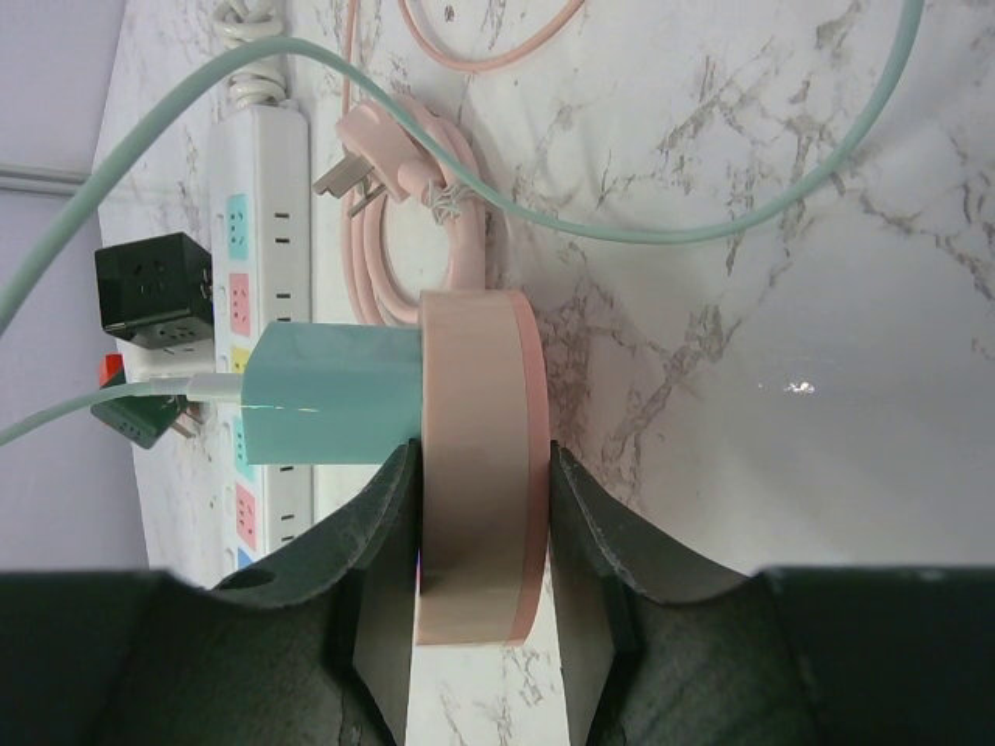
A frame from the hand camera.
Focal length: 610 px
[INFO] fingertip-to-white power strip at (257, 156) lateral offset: left: 0.117m
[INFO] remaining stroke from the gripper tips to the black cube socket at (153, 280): 0.222m
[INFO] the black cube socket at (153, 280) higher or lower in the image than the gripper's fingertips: higher
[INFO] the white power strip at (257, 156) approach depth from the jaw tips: 0.203m
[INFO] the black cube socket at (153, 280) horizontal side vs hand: left
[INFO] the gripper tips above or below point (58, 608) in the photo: above
